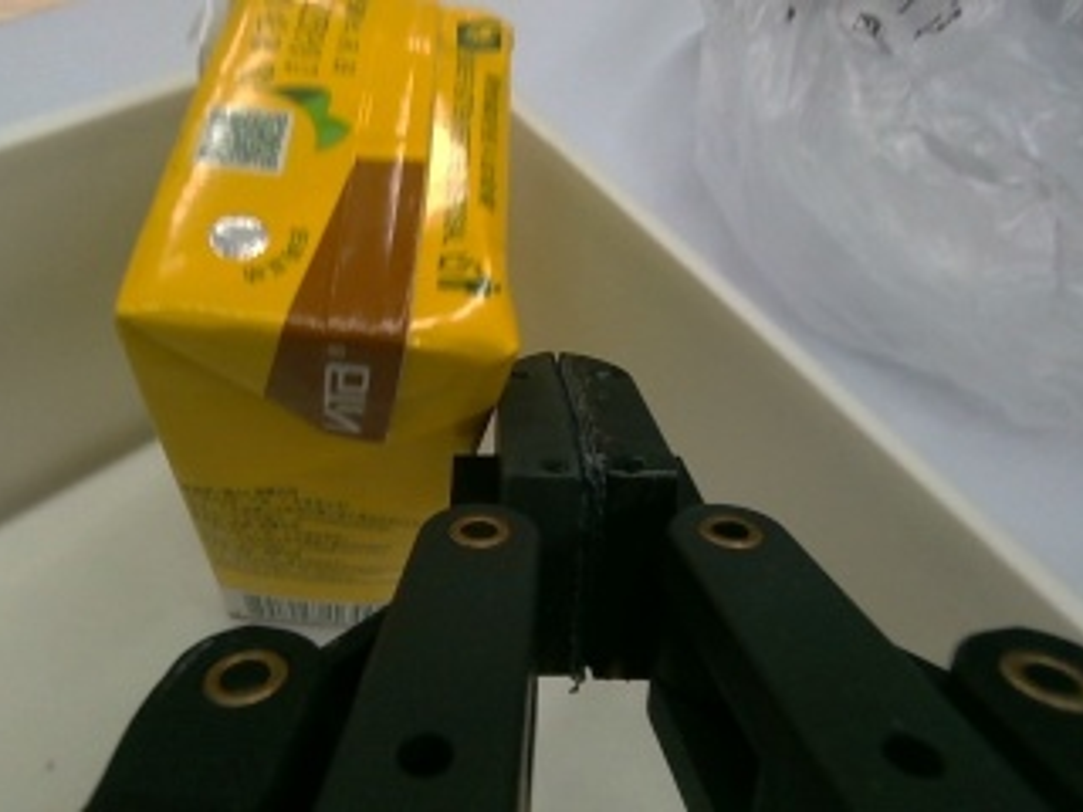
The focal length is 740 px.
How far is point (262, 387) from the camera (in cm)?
9.5
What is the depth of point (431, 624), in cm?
6.0
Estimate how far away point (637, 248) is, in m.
0.133
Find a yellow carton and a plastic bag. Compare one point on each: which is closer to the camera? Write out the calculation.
Yellow carton: at (316, 312), depth ≈ 8.7 cm
Plastic bag: at (949, 143), depth ≈ 20.8 cm
Depths: 8.7 < 20.8
Answer: yellow carton
